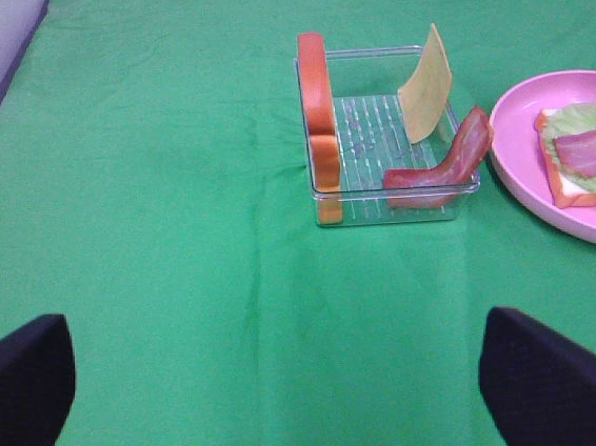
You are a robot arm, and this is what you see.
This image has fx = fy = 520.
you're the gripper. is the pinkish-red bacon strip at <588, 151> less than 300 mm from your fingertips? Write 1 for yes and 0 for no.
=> 0
